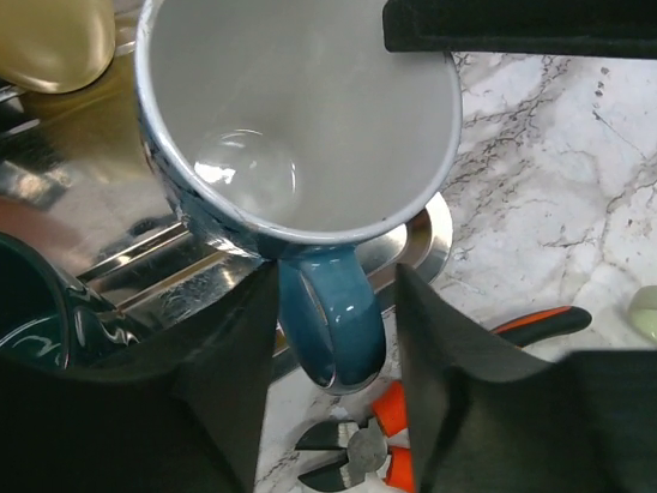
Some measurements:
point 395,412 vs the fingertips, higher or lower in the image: Lower
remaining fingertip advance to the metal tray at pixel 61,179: 8.1 cm
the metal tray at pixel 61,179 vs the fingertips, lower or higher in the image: Higher
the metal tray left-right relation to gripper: Left
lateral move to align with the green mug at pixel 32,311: 12.8 cm left
